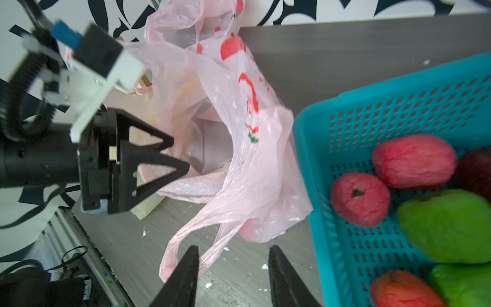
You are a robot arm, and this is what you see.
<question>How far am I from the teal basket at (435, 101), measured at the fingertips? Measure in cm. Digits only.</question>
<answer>27.3</answer>
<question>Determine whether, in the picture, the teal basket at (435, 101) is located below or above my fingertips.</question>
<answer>above</answer>
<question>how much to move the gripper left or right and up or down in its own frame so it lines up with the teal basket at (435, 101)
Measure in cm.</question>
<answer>22.7 right, 5.0 up</answer>
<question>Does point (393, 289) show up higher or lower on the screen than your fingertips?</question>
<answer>lower</answer>
